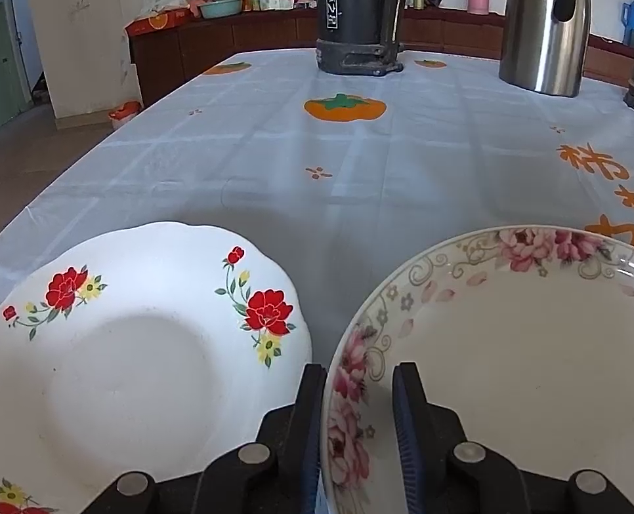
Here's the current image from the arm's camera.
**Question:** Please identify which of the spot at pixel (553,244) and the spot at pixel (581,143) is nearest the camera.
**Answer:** the spot at pixel (553,244)

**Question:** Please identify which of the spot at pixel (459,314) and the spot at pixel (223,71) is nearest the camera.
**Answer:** the spot at pixel (459,314)

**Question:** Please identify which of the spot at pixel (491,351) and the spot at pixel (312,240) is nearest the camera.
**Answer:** the spot at pixel (491,351)

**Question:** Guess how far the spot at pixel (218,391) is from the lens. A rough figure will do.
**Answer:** about 160 millimeters

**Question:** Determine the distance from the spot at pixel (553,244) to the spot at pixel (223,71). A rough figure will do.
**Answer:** about 620 millimeters

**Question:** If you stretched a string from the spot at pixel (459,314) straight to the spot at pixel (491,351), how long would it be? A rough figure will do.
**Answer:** about 19 millimeters

